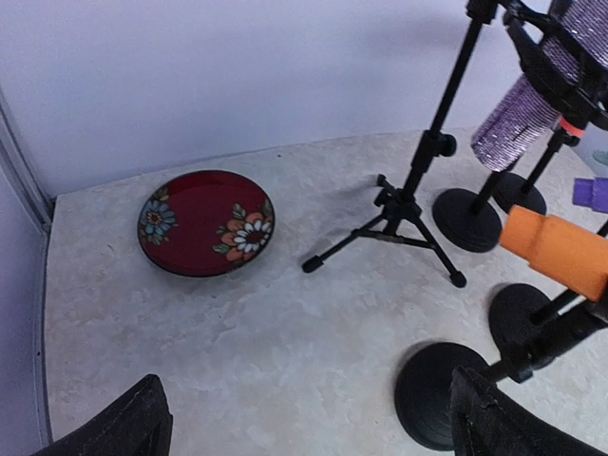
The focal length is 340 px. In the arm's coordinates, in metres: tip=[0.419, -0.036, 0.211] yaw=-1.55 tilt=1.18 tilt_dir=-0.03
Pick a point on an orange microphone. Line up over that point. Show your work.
Orange microphone: at (560, 249)
Going straight down, the gripper lands at: (285, 445)
Error right in the picture ≈ 0.123 m
Error up in the picture ≈ 0.052 m
Picture right, in the arm's axes = (cos(yaw), sin(yaw)) = (cos(-1.55), sin(-1.55)) = (0.021, -1.000)
Picture up, in the arm's axes = (-sin(yaw), cos(yaw)) = (1.000, 0.021)
Move = error right · picture right + error up · picture up = 0.123 · (0.021, -1.000) + 0.052 · (1.000, 0.021) = (0.055, -0.122) m
New position = tip + move = (0.419, -0.036) + (0.055, -0.122) = (0.474, -0.158) m
Distance to move = √(0.055² + (-0.122)²) = 0.134 m
Lined up before moving (within 0.02 m)? 0.134 ≥ 0.02, so no
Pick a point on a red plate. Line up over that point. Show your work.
Red plate: at (205, 223)
Going straight down, the gripper lands at: (285, 445)
Error right in the picture ≈ -0.097 m
Error up in the picture ≈ 0.233 m
Picture right, in the arm's axes = (cos(yaw), sin(yaw)) = (cos(-1.55), sin(-1.55)) = (0.021, -1.000)
Picture up, in the arm's axes = (-sin(yaw), cos(yaw)) = (1.000, 0.021)
Move = error right · picture right + error up · picture up = -0.097 · (0.021, -1.000) + 0.233 · (1.000, 0.021) = (0.231, 0.102) m
New position = tip + move = (0.419, -0.036) + (0.231, 0.102) = (0.650, 0.066) m
Distance to move = √(0.231² + 0.102²) = 0.253 m
Lined up before moving (within 0.02 m)? 0.253 ≥ 0.02, so no
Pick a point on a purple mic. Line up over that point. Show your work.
Purple mic: at (522, 116)
Going straight down, the gripper lands at: (285, 445)
Error right in the picture ≈ 0.140 m
Error up in the picture ≈ 0.146 m
Picture right, in the arm's axes = (cos(yaw), sin(yaw)) = (cos(-1.55), sin(-1.55)) = (0.021, -1.000)
Picture up, in the arm's axes = (-sin(yaw), cos(yaw)) = (1.000, 0.021)
Move = error right · picture right + error up · picture up = 0.140 · (0.021, -1.000) + 0.146 · (1.000, 0.021) = (0.149, -0.137) m
New position = tip + move = (0.419, -0.036) + (0.149, -0.137) = (0.568, -0.173) m
Distance to move = √(0.149² + (-0.137)²) = 0.202 m
Lined up before moving (within 0.02 m)? 0.202 ≥ 0.02, so no
